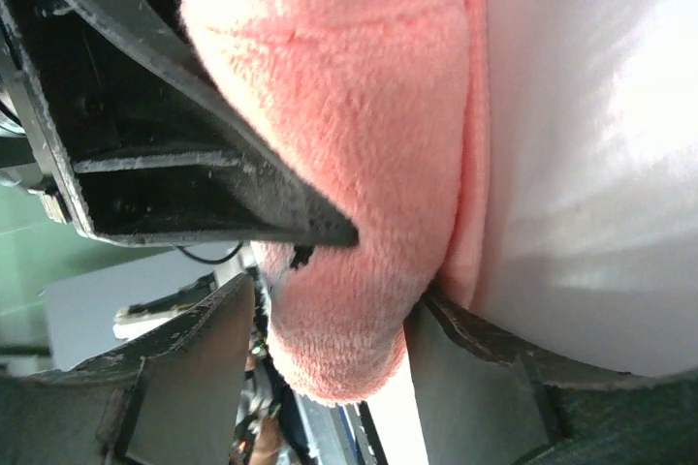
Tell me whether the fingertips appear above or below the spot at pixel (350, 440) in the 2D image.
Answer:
above
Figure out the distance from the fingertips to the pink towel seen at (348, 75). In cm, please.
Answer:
8.4
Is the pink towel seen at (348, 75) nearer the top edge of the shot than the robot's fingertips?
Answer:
yes
